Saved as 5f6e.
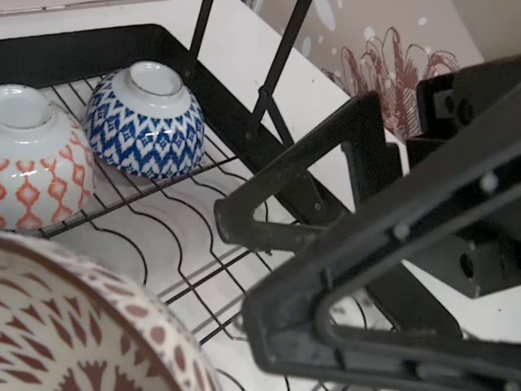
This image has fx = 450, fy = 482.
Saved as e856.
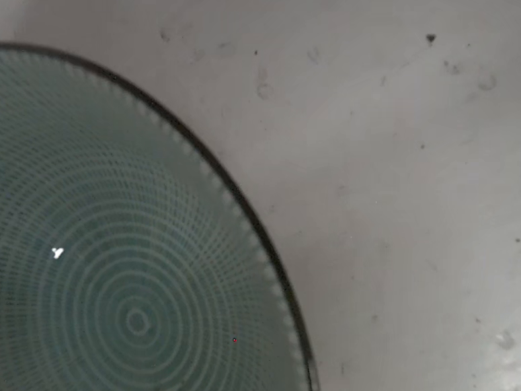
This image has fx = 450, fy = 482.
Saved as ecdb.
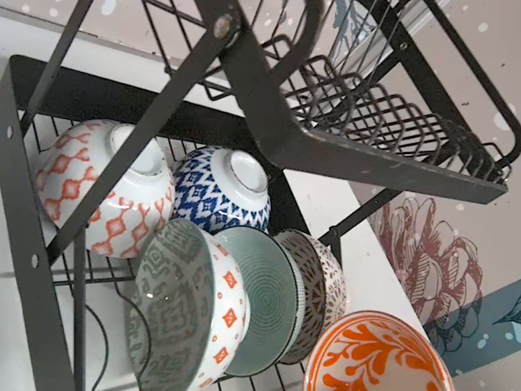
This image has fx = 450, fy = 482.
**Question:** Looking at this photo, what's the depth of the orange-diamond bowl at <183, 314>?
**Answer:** 0.295 meters

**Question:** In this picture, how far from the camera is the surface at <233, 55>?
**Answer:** 0.178 meters

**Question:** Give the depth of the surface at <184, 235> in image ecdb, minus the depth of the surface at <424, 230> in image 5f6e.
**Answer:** 0.229 meters

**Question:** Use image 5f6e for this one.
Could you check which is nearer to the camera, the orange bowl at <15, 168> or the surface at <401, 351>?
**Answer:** The surface at <401, 351>

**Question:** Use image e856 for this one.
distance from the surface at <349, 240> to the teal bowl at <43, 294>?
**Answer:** 0.085 meters

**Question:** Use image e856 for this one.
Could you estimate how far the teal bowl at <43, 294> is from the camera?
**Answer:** 0.122 meters

